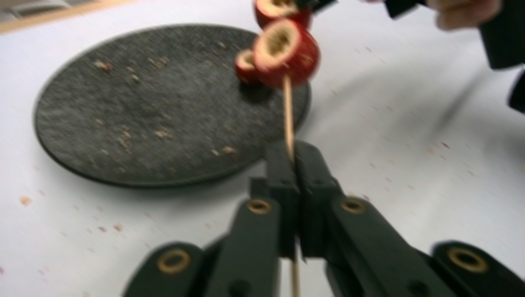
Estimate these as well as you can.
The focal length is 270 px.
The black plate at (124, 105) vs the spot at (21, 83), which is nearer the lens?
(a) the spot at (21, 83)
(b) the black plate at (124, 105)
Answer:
(b)
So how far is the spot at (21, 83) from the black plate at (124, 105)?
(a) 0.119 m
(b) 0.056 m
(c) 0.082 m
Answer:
(a)
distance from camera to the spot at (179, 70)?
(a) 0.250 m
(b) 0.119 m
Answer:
(a)
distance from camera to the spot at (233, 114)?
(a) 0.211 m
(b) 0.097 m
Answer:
(a)
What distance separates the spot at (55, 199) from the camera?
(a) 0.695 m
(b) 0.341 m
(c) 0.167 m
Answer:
(c)
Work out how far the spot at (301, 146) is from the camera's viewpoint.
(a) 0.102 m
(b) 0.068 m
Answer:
(a)
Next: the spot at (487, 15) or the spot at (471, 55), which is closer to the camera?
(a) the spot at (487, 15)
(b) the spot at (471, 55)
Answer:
(a)
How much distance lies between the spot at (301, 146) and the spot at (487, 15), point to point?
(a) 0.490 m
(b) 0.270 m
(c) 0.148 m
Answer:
(c)
